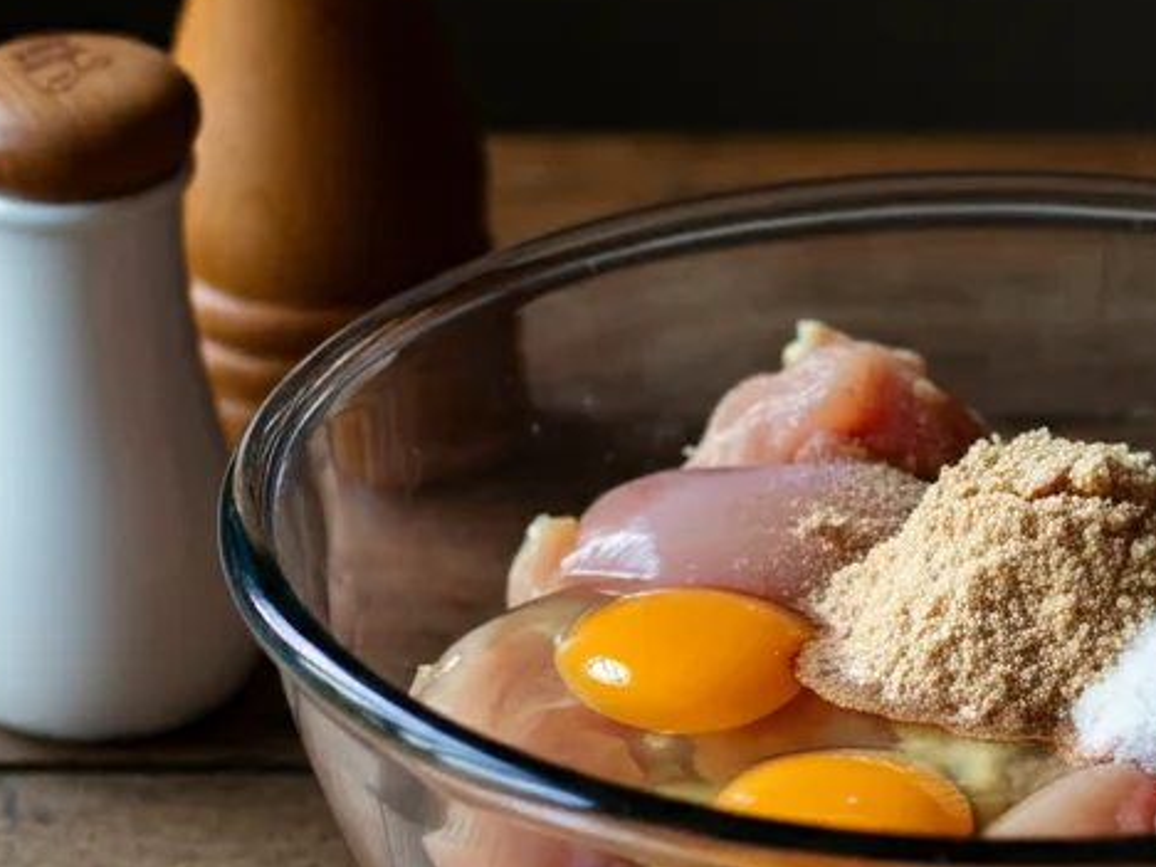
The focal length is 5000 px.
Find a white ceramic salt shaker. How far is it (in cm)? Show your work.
Pixel: (75, 398)
Opposite edges: (60, 35), (90, 739)
Size in the image = √((90 - 60)² + (739 - 35)²) = 705 px
Actual size ≈ 12.6 cm
Distance = focal length · actual size / size in the image = 5000 · 12.6 / 705 = 89.4 cm
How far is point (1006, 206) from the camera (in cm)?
90.6
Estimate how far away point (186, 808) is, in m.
0.885
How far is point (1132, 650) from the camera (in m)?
0.744
